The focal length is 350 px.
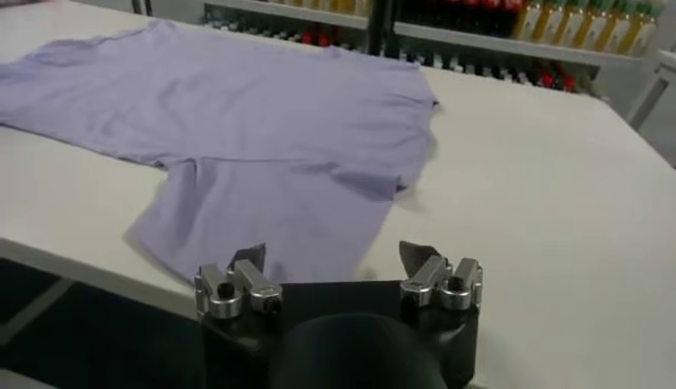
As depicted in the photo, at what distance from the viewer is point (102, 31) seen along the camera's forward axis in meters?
0.644

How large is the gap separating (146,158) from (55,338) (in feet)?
2.788

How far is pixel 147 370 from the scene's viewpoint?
834 mm

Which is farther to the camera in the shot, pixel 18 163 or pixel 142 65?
pixel 142 65

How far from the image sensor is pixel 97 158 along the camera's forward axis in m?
0.331

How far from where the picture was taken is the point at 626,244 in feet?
1.004

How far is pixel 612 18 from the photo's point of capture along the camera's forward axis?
118.8 cm

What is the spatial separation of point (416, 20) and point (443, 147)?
1115mm

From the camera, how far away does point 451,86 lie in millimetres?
583

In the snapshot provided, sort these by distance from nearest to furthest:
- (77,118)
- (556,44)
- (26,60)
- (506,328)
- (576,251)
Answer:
(506,328) → (576,251) → (77,118) → (26,60) → (556,44)

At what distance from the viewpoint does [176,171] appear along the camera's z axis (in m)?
0.317

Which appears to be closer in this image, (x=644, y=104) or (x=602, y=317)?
(x=602, y=317)

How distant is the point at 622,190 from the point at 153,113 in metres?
0.531

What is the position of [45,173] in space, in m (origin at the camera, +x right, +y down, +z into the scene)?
(-0.259, -0.022, 0.304)

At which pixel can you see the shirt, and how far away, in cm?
(243, 116), 42.0 cm

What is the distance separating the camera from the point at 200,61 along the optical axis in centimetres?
55.9

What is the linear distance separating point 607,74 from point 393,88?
152.9cm

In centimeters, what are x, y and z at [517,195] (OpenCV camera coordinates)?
(17.5, -0.4, 34.9)
